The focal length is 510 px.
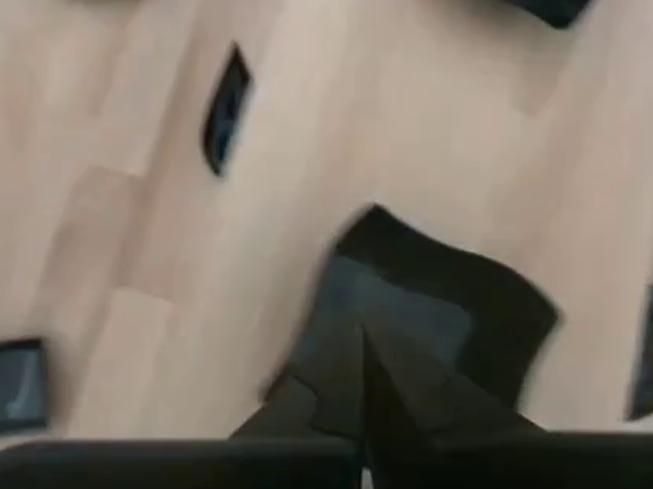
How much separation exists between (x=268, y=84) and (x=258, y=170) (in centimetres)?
4.0

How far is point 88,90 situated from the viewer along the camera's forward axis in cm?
36.9

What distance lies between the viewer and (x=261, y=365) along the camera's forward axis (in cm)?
20.6

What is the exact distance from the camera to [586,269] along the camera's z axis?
0.742 ft

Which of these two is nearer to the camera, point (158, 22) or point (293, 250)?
point (293, 250)

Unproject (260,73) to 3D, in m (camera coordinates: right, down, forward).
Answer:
(-0.030, -0.077, 0.226)

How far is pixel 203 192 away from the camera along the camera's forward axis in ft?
1.199

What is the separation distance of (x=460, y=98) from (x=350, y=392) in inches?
7.58

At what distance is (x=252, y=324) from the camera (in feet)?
0.682

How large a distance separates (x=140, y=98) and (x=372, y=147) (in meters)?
0.225

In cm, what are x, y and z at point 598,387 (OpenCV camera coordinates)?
(11.6, 6.1, 21.9)

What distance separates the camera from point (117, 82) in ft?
1.218

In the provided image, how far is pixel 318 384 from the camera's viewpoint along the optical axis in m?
0.071

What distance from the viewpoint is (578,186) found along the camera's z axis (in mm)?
231

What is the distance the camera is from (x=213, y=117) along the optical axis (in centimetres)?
36.8

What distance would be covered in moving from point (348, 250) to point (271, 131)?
0.062 metres

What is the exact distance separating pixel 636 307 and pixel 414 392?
20.0 centimetres

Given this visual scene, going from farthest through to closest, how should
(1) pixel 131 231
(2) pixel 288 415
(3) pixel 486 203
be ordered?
1. (1) pixel 131 231
2. (3) pixel 486 203
3. (2) pixel 288 415

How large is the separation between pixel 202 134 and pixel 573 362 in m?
0.279

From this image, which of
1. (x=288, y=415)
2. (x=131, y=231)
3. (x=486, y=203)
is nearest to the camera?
(x=288, y=415)

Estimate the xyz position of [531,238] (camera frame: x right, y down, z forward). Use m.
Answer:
(0.089, -0.003, 0.226)

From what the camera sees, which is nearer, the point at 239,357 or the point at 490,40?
the point at 239,357

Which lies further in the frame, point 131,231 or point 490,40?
point 131,231
